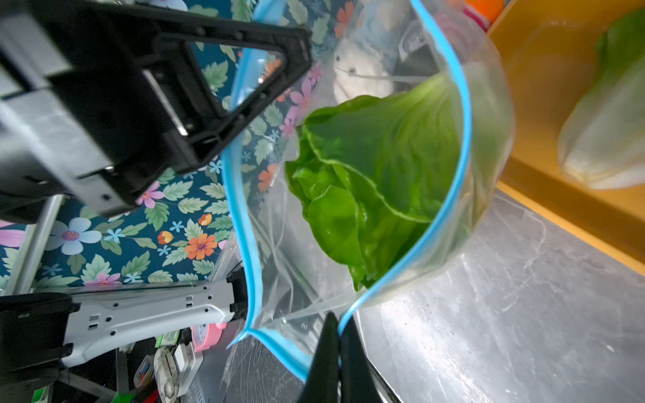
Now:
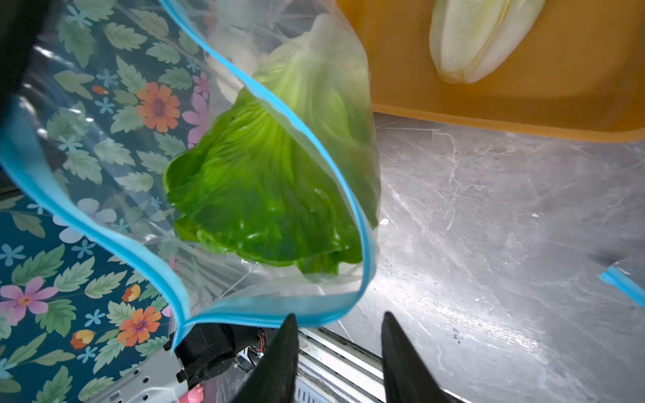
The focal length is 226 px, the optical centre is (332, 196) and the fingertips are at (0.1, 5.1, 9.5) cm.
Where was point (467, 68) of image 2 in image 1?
[594, 175]
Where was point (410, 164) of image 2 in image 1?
[488, 232]
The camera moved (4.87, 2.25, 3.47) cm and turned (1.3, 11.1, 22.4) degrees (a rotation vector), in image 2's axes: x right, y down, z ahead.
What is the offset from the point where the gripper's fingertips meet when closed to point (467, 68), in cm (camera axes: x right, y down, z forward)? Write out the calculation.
Match in image 1: (594, 175)
Lens distortion: small, but non-square pixels can throw off triangulation
Depth by eye: about 23.9 cm
Right of the camera: about 14.2 cm
Down from the camera: about -12.7 cm
Offset = (right, down, depth) - fingertips = (14.2, -12.7, 23.9) - (0.1, 5.1, 9.5) = (14.1, -17.8, 14.4) cm
Between the fingers? no
